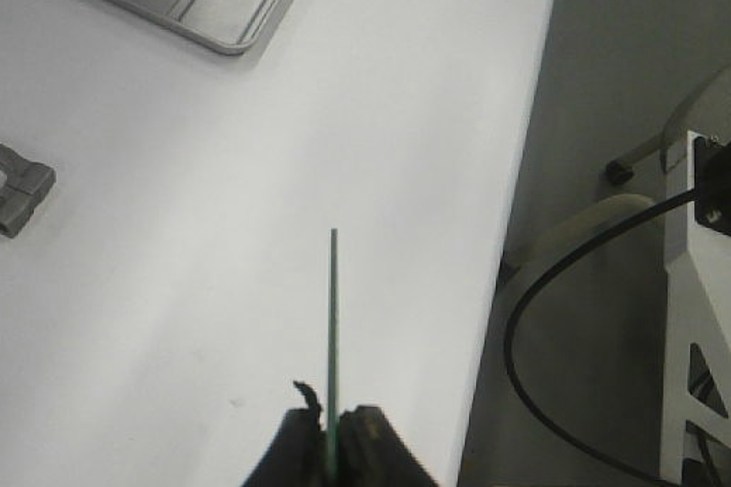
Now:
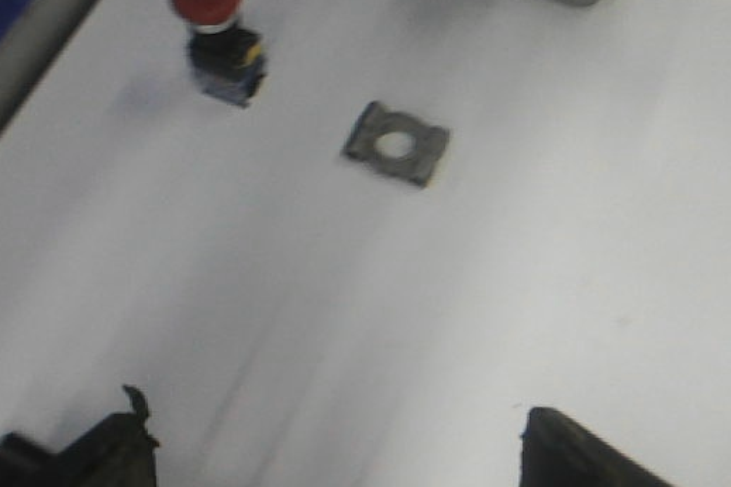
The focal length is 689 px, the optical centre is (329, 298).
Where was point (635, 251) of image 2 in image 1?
[266, 321]
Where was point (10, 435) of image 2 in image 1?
out of view
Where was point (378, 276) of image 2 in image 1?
out of view
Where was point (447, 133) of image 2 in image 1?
[52, 171]
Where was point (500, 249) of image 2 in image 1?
[110, 316]
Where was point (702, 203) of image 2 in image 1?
[335, 272]
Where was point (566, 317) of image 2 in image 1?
[184, 399]
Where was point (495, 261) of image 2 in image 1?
[101, 330]
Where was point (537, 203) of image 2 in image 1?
[159, 263]
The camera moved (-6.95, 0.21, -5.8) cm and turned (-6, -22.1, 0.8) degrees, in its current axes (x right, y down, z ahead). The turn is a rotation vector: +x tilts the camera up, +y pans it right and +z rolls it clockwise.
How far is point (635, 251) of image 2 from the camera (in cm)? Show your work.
Same point in image 1: (266, 321)
Lens distortion: small
Without the rotation = (266, 321) rotated by (6, 22.1, -0.8) degrees = (538, 246)
Disparity in x = 538 - 635 = -97 px
Pixels from centre = 538 - 329 = 209 px
Depth = (focal length * move right - pixels from centre * move ahead) / disparity = (689 * (-6.95) - 209 * (-5.8)) / (-97) = (-4788.55 - (-1212.2)) / (-97) = -3576.35 / (-97) = 36.9 cm
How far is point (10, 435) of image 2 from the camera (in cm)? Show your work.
Same point in image 1: out of view, so can't triangulate
Depth by eye ≈ 36.7 cm
